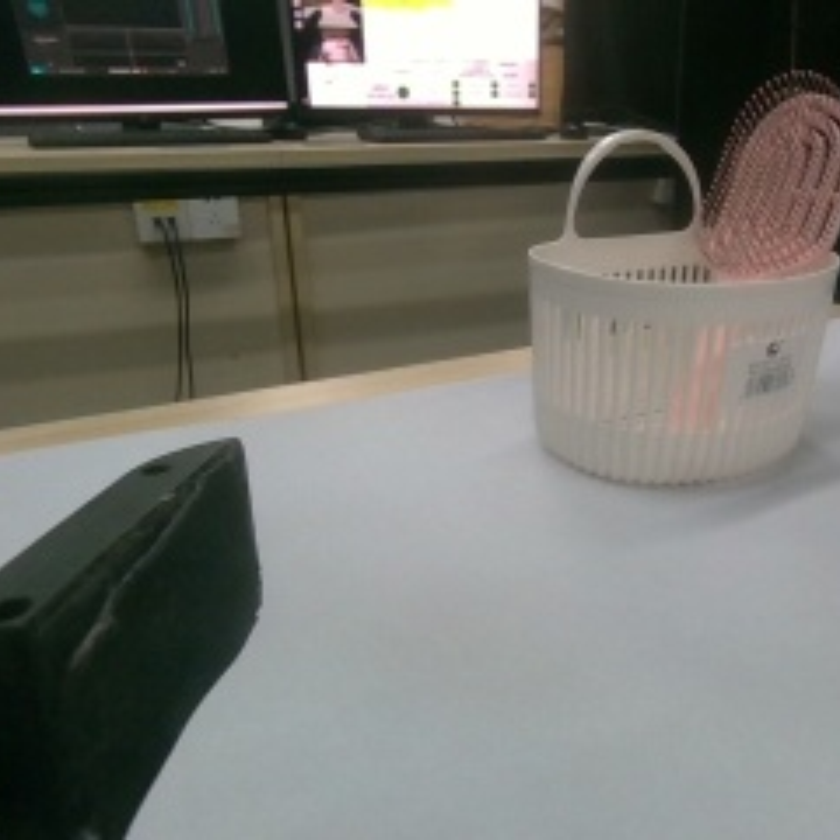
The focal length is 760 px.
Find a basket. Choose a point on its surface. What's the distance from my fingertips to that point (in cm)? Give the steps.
Where the fingertips would meet: at (595, 470), depth ≈ 11.4 cm
Basket: at (673, 355), depth ≈ 33.1 cm
Ahead = object depth - fingertip depth = 33.1 - 11.4 = 21.7 cm
Right of the fingertips ≈ 5.3 cm
Down from the fingertips ≈ -3.6 cm
Straight-line distance = √(ahead² + right² + down²) = √(21.7² + 5.3² + (-3.6)²) = 22.6 cm
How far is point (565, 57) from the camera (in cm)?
197.7
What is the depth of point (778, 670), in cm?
24.9
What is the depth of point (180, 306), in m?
1.382
